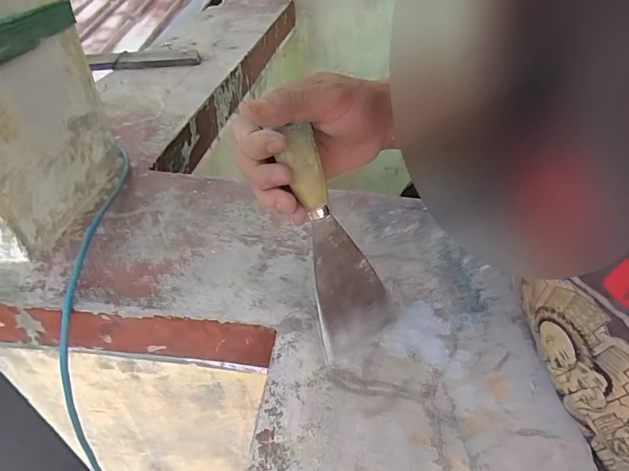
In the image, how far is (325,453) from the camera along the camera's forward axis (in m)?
0.269

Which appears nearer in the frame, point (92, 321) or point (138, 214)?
point (92, 321)

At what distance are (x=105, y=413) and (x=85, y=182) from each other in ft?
1.091

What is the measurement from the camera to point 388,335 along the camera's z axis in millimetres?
340

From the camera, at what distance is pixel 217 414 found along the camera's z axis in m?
0.555

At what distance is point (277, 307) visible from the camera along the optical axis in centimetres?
35.8

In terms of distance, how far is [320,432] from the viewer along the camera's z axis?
0.915ft

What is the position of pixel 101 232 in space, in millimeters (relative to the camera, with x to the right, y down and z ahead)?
(-218, -3, 427)

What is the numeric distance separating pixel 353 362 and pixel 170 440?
0.450 metres

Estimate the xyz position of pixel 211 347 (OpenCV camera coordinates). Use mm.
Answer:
(-92, 100, 371)

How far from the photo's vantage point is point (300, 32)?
1466 millimetres

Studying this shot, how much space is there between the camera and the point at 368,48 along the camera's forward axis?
4.646ft

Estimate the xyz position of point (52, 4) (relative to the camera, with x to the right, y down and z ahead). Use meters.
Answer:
(-0.247, -0.218, 0.395)

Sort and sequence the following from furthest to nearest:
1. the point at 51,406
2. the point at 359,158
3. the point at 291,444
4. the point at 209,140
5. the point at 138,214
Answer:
1. the point at 209,140
2. the point at 51,406
3. the point at 138,214
4. the point at 359,158
5. the point at 291,444

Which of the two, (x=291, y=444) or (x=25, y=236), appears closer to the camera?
(x=291, y=444)

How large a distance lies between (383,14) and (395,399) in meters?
1.391

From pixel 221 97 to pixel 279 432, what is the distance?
63.2 cm

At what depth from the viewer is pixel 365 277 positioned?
1.040 ft

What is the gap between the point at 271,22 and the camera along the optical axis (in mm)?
1116

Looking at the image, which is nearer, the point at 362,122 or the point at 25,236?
the point at 362,122

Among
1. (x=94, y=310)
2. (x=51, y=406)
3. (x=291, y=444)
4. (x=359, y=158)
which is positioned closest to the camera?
(x=291, y=444)

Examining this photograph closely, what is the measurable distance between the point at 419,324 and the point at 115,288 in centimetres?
27.0

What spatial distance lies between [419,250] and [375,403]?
0.176m
